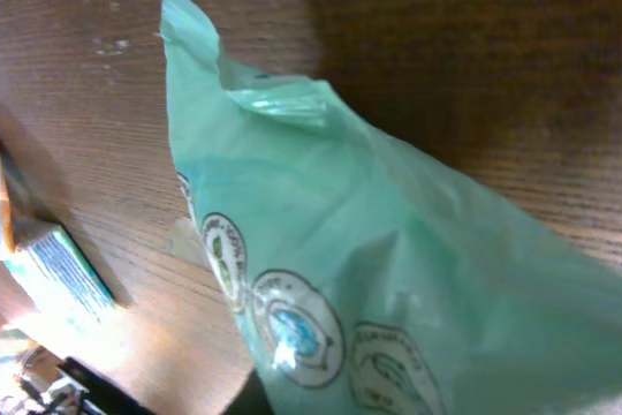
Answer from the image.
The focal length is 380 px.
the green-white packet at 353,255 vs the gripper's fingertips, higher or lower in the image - higher
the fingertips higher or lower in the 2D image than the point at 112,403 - higher
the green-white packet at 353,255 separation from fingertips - 4.2 centimetres
